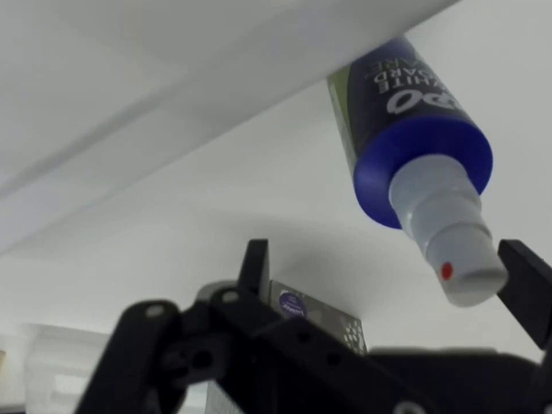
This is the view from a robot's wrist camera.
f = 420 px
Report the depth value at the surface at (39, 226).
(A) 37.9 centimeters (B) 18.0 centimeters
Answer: (B)
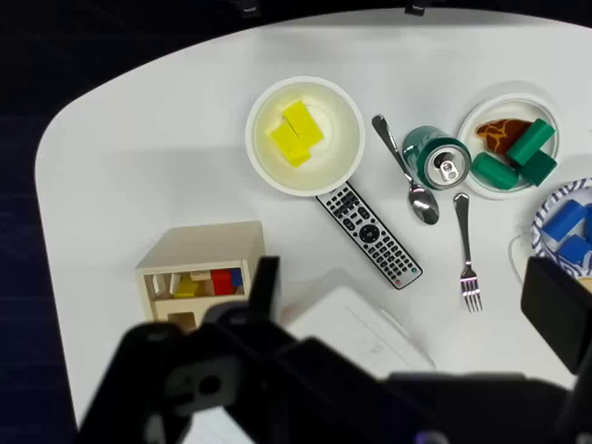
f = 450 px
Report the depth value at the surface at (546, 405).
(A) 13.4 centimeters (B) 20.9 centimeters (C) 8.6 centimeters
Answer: (C)
